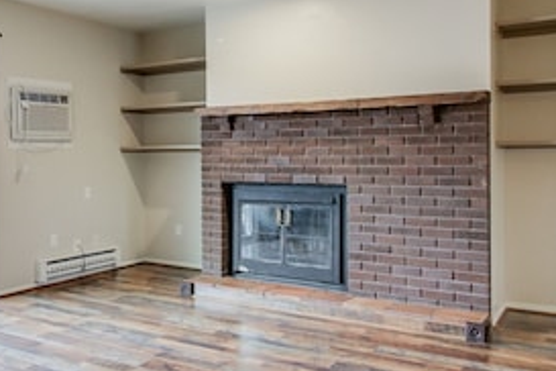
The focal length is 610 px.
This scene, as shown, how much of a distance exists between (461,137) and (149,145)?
3.26 meters

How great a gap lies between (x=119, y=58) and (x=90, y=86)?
0.56 m

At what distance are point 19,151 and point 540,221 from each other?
4134mm

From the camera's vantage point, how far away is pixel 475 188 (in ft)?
14.3

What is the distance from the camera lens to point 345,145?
471 centimetres

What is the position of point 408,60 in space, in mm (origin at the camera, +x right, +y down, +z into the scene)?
(904, -912, 4623)

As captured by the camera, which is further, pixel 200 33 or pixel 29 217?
pixel 200 33

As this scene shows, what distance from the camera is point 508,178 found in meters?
4.99

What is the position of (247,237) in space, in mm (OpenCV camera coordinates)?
(-280, 429, 5129)

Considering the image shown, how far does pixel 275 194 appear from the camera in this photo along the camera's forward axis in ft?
16.4

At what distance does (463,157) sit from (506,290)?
123 centimetres

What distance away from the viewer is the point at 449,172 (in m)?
4.42

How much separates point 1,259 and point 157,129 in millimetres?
2262

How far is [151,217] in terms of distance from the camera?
21.1ft

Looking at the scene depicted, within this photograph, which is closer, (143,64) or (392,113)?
(392,113)

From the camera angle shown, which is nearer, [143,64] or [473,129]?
[473,129]

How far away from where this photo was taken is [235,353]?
367 centimetres

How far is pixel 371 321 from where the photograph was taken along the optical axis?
4501mm

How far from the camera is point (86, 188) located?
223 inches

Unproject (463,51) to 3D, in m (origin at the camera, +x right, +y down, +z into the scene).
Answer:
(1.23, -0.92, 4.46)

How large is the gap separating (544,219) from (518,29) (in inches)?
55.0
